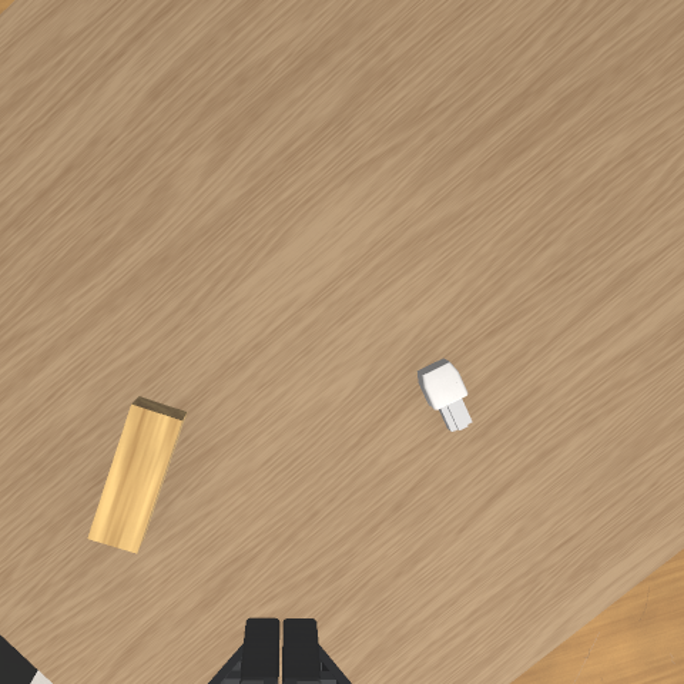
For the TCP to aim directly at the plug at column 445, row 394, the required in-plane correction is 79 millimetres right and 41 millimetres up.
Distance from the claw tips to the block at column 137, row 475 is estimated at 132 millimetres.
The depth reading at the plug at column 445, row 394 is 260 millimetres.
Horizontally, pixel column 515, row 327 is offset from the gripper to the right.
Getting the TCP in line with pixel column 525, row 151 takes 118 millimetres right and 159 millimetres up.
